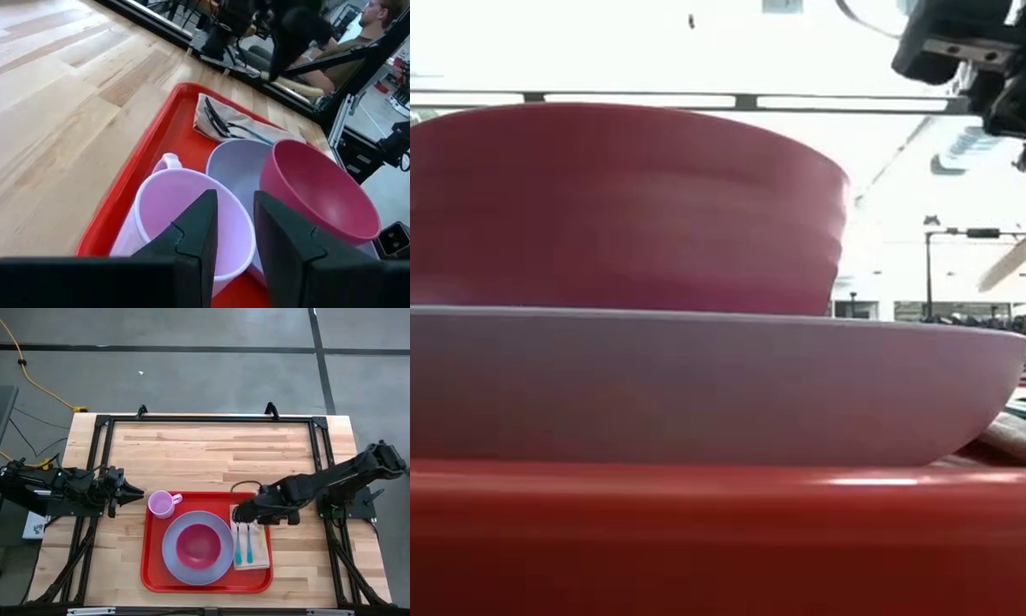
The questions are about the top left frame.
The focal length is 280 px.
> Straight-line distance, the spot at (244,113) to the spot at (119,107) in cm?
24.9 centimeters
> Which is further into the scene, the spot at (401,209) or the spot at (385,39)?
The spot at (401,209)
> In this photo, does the spot at (244,113) lie less than 100 centimeters from the point the shot was taken from?
Yes
> distance camera the spot at (303,263)
(in cm)
6.3 centimeters
> The spot at (119,107) and the spot at (339,163): which of them is farther from the lens?
The spot at (339,163)
> distance from camera to the spot at (319,101) in cm?
80.2 centimeters
